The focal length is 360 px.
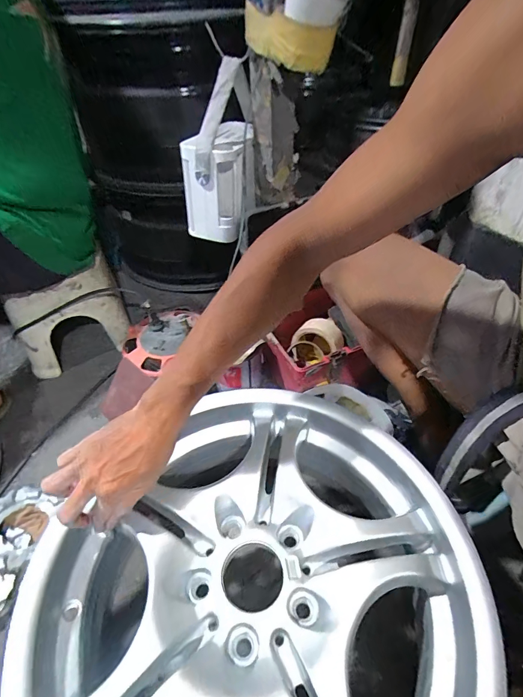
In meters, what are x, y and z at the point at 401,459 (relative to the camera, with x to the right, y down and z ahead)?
(0.179, 0.142, 0.466)

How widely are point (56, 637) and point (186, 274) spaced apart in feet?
2.614

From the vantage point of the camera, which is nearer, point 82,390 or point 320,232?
point 320,232

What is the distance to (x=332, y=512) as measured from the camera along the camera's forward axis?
1.392 feet

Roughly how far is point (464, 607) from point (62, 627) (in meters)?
0.419

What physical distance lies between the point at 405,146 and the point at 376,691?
24.36 inches

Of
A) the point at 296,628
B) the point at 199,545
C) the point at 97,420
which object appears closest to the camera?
the point at 296,628

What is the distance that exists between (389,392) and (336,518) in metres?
0.446

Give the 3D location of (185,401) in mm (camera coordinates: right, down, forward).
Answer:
(-81, 56, 390)

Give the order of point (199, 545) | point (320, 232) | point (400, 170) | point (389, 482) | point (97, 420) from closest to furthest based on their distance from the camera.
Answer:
point (400, 170) < point (320, 232) < point (199, 545) < point (389, 482) < point (97, 420)

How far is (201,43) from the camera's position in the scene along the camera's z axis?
598mm

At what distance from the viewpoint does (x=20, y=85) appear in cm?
58.4

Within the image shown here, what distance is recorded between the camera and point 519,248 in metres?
0.665

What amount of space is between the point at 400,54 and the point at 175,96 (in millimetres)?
480

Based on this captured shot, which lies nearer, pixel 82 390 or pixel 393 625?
pixel 393 625

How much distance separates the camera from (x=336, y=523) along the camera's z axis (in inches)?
16.48

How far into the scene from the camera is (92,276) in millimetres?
745

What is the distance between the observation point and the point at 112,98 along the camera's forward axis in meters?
0.654

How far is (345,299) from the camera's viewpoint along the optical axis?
0.516m

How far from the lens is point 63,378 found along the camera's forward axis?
31.91 inches

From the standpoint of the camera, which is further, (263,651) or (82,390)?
(82,390)

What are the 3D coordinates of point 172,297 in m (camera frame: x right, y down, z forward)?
(-0.251, -0.145, 1.026)

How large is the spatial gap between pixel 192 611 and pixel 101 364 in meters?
0.593
